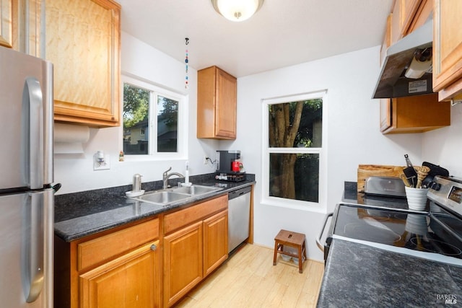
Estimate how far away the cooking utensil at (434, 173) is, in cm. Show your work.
Opposite edges: (421, 165), (449, 174)
True size ≈ 19.1 cm
Apparent size = sqrt((449 - 421)^2 + (174 - 165)^2) = 29 px
Focal length ≈ 200 px
Distance = focal length * true size / apparent size = 200 * 19.1 / 29 = 131.7 cm
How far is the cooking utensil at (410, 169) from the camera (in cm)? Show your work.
Opposite edges: (404, 155), (417, 183)
True size ≈ 22.4 cm
Apparent size = sqrt((417 - 404)^2 + (183 - 155)^2) = 31 px
Distance = focal length * true size / apparent size = 200 * 22.4 / 31 = 144.5 cm
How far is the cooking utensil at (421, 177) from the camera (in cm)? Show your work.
Opposite edges: (419, 166), (420, 187)
True size ≈ 14.3 cm
Apparent size = sqrt((420 - 419)^2 + (187 - 166)^2) = 21 px
Distance = focal length * true size / apparent size = 200 * 14.3 / 21 = 136.2 cm
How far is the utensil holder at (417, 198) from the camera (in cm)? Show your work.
Opposite edges: (416, 187), (416, 211)
True size ≈ 15.4 cm
Apparent size = 211 - 187 = 24 px
Distance = focal length * true size / apparent size = 200 * 15.4 / 24 = 128.3 cm
